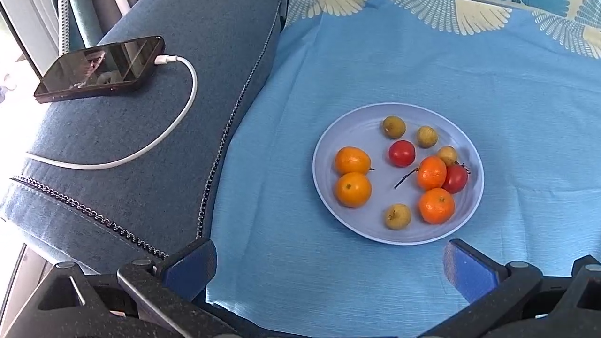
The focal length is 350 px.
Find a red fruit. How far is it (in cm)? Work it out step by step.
Pixel: (402, 153)
Opposite edges: (386, 154), (415, 154)
Span in pixels = 415 - 386 = 29 px
Actual span ≈ 3.3 cm
Distance = focal length × actual span / span in pixels = 350 × 3.3 / 29 = 39.8 cm
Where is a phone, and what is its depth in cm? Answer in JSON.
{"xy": [100, 68], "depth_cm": 28.6}
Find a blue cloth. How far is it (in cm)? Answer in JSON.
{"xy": [553, 135], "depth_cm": 42.5}
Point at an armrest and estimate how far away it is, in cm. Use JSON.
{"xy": [192, 41], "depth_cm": 35.7}
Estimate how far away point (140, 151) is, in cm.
24.9
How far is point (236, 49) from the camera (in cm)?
42.6
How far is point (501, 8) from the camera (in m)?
0.581
